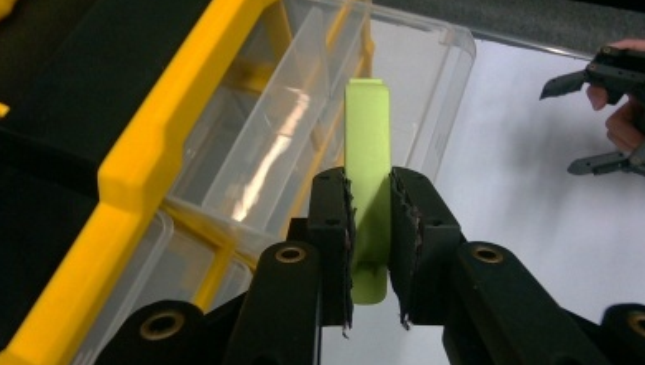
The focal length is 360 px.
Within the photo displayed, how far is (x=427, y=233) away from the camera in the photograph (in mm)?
75

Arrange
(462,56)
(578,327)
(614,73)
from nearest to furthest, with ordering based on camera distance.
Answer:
(578,327) → (462,56) → (614,73)

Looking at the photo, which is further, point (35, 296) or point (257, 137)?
point (257, 137)

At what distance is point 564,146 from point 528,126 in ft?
0.161

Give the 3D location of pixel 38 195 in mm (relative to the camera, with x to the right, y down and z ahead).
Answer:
(-103, 5, 132)

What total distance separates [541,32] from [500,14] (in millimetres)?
146

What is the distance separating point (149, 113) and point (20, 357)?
0.086 meters

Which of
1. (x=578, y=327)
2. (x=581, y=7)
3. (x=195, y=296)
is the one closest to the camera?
(x=578, y=327)

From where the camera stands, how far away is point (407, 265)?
0.082m

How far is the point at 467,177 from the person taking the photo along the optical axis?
0.437 metres

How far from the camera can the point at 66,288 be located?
0.117m

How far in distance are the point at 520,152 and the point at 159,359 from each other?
0.480 m

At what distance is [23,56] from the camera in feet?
0.549

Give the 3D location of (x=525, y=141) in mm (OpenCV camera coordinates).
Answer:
(258, -53, 447)

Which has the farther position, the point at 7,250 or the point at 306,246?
the point at 7,250

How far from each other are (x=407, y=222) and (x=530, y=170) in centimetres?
42.0

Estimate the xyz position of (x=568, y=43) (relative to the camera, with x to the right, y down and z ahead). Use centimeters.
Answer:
(78.4, -44.4, 111.7)

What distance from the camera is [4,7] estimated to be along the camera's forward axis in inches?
7.14

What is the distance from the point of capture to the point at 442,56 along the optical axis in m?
0.165

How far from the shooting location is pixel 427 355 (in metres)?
0.366

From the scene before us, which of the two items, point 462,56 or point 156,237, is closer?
point 156,237

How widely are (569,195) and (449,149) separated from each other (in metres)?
0.149

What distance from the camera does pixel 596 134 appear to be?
44.0 cm
